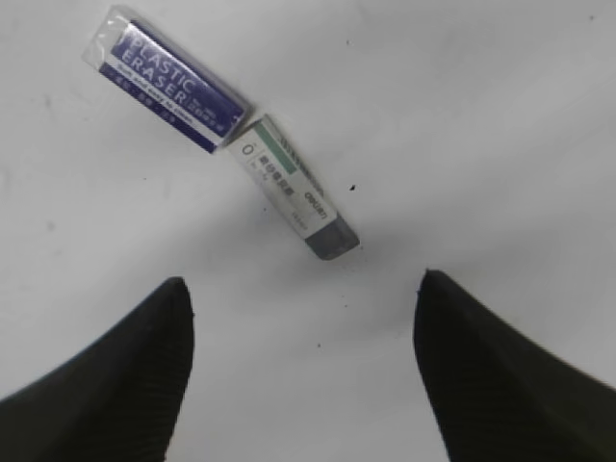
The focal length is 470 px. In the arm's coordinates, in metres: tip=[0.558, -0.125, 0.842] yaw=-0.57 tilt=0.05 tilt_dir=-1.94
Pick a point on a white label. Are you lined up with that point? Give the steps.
White label: pixel (257, 149)
Where the gripper would land: (300, 197)
Gap right in the image ~ -0.016 m
Gap up in the image ~ 0.019 m
Image right, in the arm's axes = (cos(yaw), sin(yaw)) = (cos(-0.57), sin(-0.57)) = (0.842, -0.540)
Image up, in the arm's axes = (-sin(yaw), cos(yaw)) = (0.540, 0.842)
Move = gap right * image right + gap up * image up = -0.016 * (0.842, -0.540) + 0.019 * (0.540, 0.842) = (-0.003, 0.025) m
Target = tip + move = (0.558, -0.125) + (-0.003, 0.025) = (0.555, -0.100) m
Distance to move = sqrt((-0.003)**2 + 0.025**2) = 0.025 m
Lined up (within 0.02 m)? 0.025 >= 0.02, so no
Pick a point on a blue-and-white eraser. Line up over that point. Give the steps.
Blue-and-white eraser: pixel (129, 52)
Where the gripper would land: (300, 197)
Gap right in the image ~ -0.053 m
Gap up in the image ~ 0.054 m
Image right, in the arm's axes = (cos(yaw), sin(yaw)) = (cos(-0.57), sin(-0.57)) = (0.842, -0.540)
Image up, in the arm's axes = (-sin(yaw), cos(yaw)) = (0.540, 0.842)
Move = gap right * image right + gap up * image up = -0.053 * (0.842, -0.540) + 0.054 * (0.540, 0.842) = (-0.015, 0.074) m
Target = tip + move = (0.558, -0.125) + (-0.015, 0.074) = (0.543, -0.051) m
Distance to move = sqrt((-0.015)**2 + 0.074**2) = 0.076 m
Lined up before the move (within 0.02 m)? 0.076 >= 0.02, so no
